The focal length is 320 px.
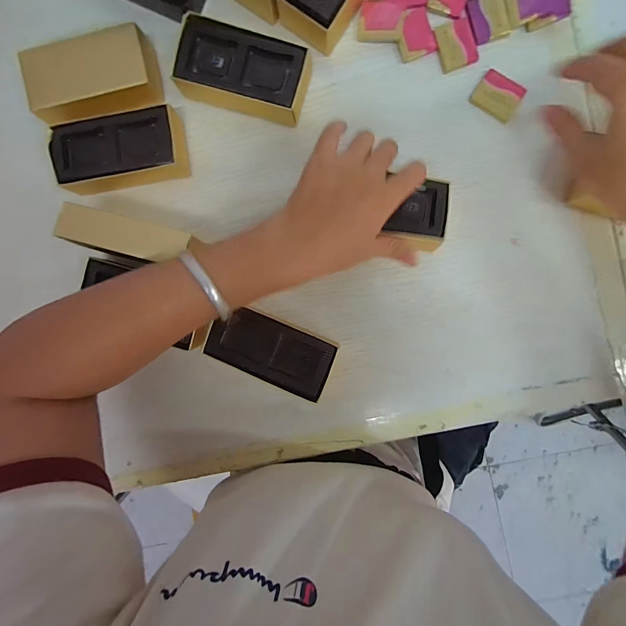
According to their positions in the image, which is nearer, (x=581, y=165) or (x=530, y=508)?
(x=581, y=165)

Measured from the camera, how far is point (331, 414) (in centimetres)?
32.2

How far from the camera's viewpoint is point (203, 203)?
1.033ft

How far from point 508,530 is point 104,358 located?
1.271 metres

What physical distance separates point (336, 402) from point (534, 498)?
1.082m

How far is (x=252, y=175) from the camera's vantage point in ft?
1.040

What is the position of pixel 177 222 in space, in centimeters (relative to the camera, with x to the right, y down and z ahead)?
(-12.9, -8.6, 30.6)

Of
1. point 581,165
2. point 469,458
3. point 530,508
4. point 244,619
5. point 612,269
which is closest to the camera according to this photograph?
point 244,619

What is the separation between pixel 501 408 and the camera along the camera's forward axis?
0.307 meters

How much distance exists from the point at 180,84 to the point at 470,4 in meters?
0.271

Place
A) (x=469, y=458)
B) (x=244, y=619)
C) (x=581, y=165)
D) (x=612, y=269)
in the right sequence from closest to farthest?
1. (x=244, y=619)
2. (x=581, y=165)
3. (x=612, y=269)
4. (x=469, y=458)

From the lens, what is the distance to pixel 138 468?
0.334 meters

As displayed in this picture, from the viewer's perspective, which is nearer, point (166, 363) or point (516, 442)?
point (166, 363)

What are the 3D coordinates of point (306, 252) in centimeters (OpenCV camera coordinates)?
(-0.4, -4.2, 22.6)

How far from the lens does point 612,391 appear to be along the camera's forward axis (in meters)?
0.301

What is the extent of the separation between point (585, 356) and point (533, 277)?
90mm

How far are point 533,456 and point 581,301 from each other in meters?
0.965

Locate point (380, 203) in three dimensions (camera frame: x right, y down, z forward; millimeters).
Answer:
(49, -79, 235)

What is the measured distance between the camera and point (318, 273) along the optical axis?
0.235 m

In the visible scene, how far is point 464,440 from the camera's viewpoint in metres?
0.474

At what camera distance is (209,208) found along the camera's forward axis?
314 millimetres

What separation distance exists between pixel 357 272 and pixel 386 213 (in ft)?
0.269

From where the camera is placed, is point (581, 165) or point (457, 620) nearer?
point (457, 620)
